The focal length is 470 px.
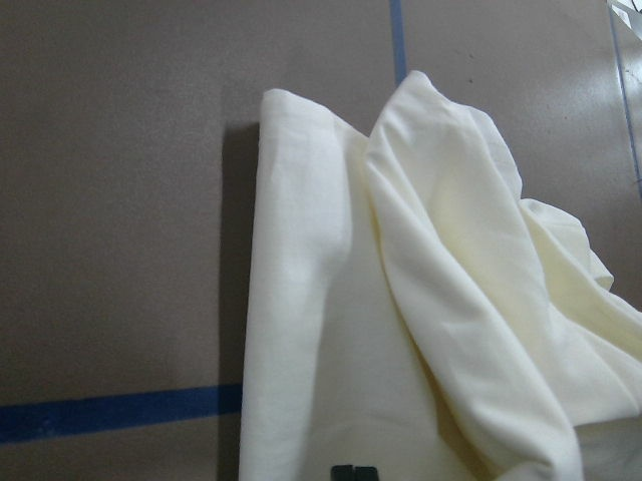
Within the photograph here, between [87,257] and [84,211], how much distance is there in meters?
0.01

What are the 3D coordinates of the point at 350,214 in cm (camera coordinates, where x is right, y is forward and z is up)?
(1.2, 19.6, 1.2)

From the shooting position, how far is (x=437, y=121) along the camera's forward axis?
0.681ft

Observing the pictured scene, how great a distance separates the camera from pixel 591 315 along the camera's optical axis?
24.1 cm

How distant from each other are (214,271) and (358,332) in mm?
63

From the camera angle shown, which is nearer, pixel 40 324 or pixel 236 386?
pixel 40 324

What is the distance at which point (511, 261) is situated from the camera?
207mm

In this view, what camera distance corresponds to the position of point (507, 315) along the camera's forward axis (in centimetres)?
20.9

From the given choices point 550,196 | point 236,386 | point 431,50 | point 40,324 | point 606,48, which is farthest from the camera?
point 606,48

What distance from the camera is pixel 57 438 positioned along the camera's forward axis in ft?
0.43

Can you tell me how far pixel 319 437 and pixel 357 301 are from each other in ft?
0.18

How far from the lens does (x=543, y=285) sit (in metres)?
0.21

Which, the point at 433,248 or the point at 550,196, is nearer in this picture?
the point at 433,248

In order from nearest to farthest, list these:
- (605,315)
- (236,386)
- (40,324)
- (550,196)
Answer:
1. (40,324)
2. (236,386)
3. (605,315)
4. (550,196)

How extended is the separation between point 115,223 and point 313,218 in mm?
73

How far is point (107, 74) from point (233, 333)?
0.10m

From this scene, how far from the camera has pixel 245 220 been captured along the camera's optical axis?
18.3cm

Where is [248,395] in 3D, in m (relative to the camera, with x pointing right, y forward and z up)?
(-0.026, 0.165, -0.054)

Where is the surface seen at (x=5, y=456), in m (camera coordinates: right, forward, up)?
(-0.084, 0.122, -0.056)

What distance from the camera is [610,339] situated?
0.782 feet

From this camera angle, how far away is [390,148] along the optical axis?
0.663 ft

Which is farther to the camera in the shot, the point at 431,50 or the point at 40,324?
the point at 431,50

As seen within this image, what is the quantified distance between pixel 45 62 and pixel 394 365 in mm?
165
